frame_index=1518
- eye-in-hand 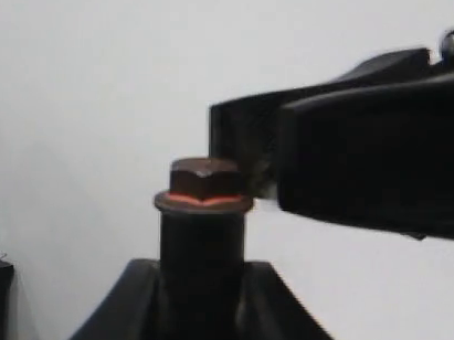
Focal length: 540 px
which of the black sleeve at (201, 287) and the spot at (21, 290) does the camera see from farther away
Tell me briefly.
The spot at (21, 290).
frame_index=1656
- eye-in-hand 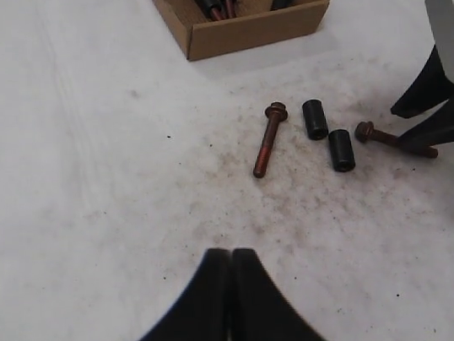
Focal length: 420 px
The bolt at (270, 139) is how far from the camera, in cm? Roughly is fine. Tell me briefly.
It's about 35 centimeters away.
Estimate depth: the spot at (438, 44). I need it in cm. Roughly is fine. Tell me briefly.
It's about 23 centimeters away.
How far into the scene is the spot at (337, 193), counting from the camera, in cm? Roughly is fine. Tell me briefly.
Approximately 34 centimeters.
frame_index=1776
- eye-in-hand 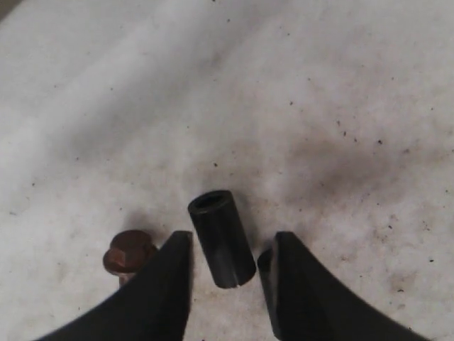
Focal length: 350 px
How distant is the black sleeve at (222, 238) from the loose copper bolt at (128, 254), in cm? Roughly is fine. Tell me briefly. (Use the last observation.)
Best guess: 3 centimeters.
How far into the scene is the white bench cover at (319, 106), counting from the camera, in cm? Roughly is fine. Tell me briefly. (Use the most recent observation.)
13 centimeters from the camera.
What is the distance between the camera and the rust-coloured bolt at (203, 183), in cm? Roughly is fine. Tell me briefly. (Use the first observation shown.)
10 centimeters, roughly.
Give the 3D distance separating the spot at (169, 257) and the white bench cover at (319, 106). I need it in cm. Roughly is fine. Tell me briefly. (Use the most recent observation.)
roughly 8 centimeters
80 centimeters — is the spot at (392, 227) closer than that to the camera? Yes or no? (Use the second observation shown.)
yes
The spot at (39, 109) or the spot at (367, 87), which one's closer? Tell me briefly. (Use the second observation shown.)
The spot at (39, 109) is nearer the lens.
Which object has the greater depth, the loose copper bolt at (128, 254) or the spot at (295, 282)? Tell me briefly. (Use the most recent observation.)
The loose copper bolt at (128, 254), I'd say.
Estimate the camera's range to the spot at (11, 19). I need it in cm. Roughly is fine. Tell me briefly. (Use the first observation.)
About 136 centimeters from the camera.
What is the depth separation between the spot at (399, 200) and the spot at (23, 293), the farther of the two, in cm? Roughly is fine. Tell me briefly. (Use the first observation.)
The gap is 129 centimeters.
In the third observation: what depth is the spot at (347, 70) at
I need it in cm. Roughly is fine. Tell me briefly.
I'd say 13 centimeters.
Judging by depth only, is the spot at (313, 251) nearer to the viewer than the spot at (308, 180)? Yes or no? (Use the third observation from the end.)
no
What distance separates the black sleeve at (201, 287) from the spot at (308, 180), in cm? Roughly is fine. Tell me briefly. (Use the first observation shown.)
Looks like 3 centimeters.
